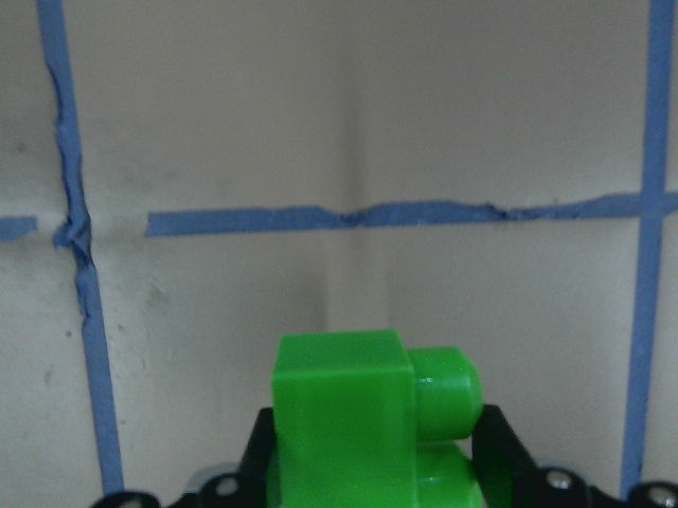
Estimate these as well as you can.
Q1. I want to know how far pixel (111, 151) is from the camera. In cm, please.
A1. About 22.3cm.

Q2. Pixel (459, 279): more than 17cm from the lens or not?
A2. Yep.

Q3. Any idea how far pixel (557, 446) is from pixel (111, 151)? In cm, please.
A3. About 25.5cm.

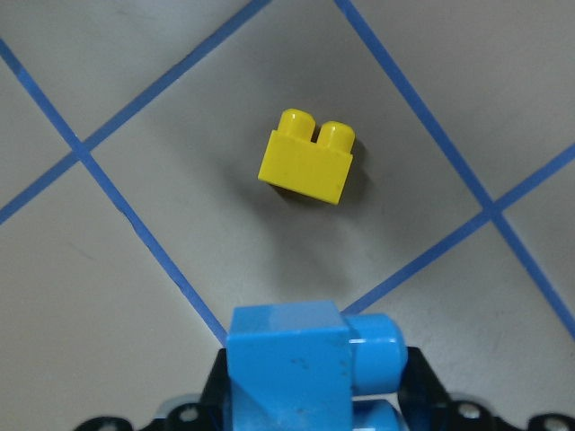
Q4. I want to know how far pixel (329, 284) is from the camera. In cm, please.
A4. About 34.7cm.

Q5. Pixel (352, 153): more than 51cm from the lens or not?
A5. Nope.

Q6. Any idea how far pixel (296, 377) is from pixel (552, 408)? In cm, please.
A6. About 32.8cm.

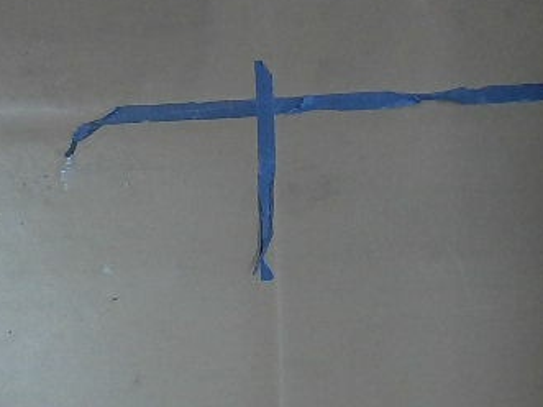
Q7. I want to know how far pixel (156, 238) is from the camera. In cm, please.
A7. About 45.1cm.

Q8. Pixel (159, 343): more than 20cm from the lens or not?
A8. Yep.

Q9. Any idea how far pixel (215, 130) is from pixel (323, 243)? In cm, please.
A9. About 9.3cm.

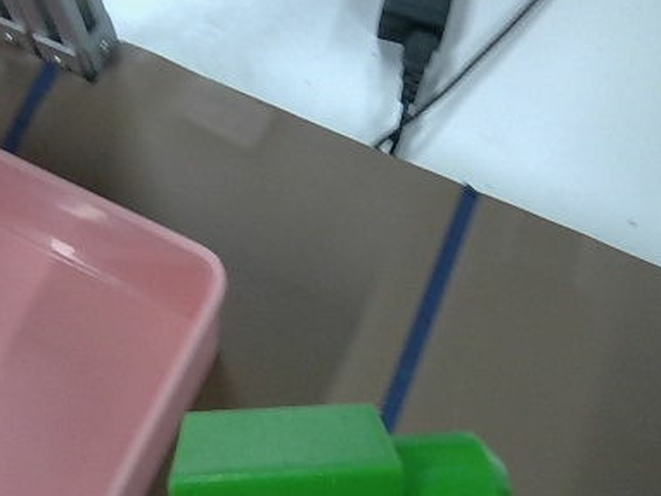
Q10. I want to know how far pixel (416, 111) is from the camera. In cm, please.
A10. About 46.2cm.

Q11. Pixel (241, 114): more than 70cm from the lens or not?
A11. Nope.

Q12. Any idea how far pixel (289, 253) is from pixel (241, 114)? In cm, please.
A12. About 8.4cm.

